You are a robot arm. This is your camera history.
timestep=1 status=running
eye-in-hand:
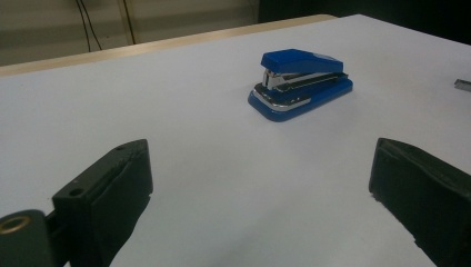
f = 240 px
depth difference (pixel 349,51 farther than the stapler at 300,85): 143 millimetres
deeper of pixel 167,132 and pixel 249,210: Pixel 167,132
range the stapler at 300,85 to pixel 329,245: 164 millimetres
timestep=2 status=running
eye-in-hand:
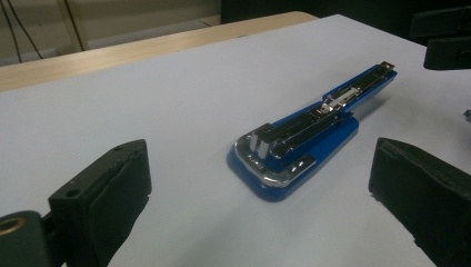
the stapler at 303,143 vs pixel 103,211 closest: Pixel 103,211
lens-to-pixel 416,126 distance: 255 millimetres
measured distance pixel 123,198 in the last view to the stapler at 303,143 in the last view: 140 millimetres
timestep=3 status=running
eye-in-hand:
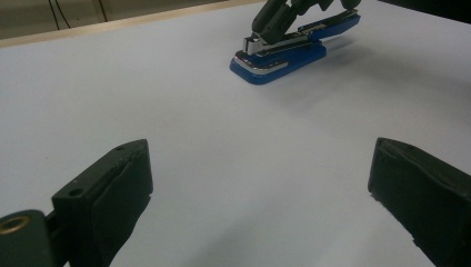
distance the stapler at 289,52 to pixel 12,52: 341 millimetres
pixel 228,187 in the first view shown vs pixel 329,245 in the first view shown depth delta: 31 millimetres
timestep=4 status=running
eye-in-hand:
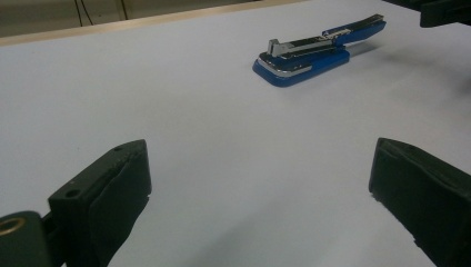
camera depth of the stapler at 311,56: 294 millimetres
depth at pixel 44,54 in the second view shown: 1111 millimetres
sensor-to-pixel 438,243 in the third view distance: 67 millimetres
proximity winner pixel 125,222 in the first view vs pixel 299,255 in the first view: Pixel 125,222 in the first view
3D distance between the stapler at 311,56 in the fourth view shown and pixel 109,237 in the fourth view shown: 289 millimetres
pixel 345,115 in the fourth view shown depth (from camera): 240 millimetres
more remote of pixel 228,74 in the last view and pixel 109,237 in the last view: Pixel 228,74 in the last view
